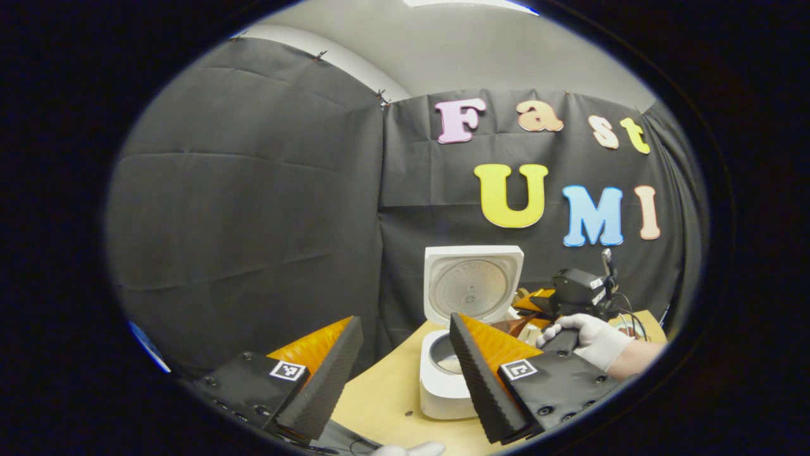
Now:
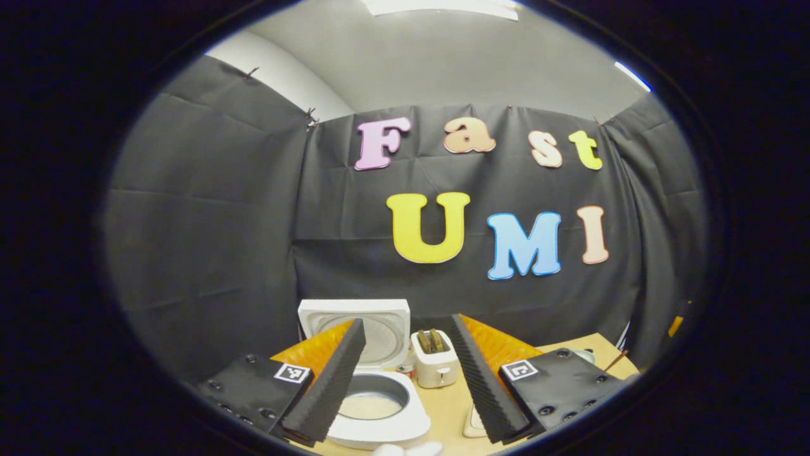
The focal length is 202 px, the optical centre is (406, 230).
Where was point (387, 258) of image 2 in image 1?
[475, 221]
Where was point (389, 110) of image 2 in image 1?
[461, 92]
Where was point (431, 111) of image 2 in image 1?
[500, 93]
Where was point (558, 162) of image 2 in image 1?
[615, 144]
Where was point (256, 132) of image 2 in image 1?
[338, 107]
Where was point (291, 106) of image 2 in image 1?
[364, 87]
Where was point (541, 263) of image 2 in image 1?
[607, 234]
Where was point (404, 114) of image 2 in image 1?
[477, 95]
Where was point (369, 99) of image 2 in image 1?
[429, 85]
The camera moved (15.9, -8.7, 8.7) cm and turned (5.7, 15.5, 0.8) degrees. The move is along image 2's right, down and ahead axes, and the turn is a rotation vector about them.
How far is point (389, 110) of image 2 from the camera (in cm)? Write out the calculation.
Match in image 1: (461, 92)
Lens distortion: too large to triangulate
Depth by eye ~ 102.0 cm
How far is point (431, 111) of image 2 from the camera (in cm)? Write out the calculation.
Match in image 1: (500, 93)
Lens distortion: too large to triangulate
Depth by eye ~ 95.9 cm
